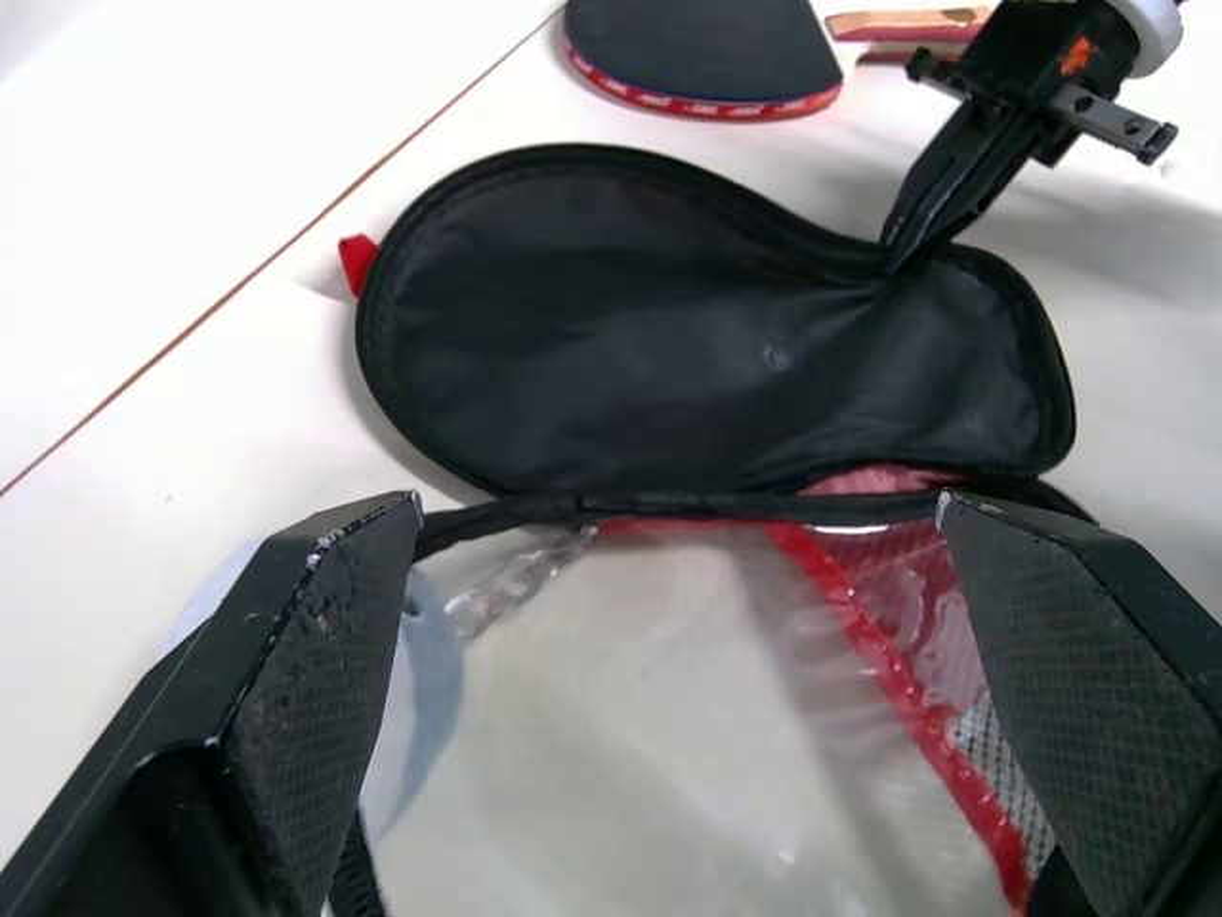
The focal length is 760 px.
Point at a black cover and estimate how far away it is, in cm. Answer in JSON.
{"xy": [600, 319], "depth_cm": 29.5}
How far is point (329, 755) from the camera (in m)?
0.072
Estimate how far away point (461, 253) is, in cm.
30.6
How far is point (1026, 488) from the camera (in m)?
0.270
